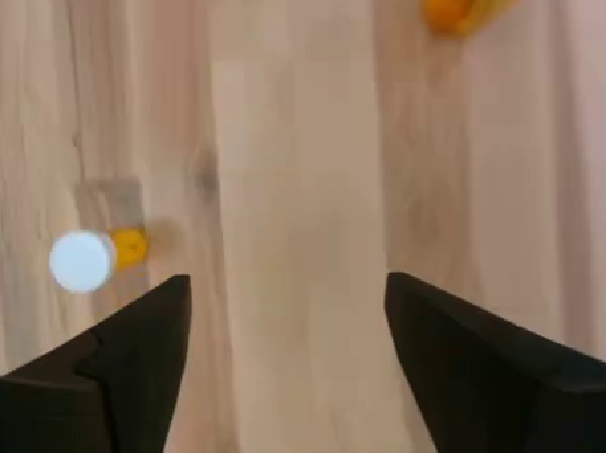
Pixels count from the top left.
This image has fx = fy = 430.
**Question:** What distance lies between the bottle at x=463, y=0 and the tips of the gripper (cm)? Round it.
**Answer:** Around 20 cm, I'd say.

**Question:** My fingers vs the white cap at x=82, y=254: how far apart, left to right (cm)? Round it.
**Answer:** Close to 8 cm to the left.

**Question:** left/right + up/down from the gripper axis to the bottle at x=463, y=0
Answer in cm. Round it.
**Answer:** Move the gripper 10 cm to the right and 9 cm up.

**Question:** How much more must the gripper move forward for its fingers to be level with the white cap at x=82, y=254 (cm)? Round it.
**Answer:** Something like 6 cm.

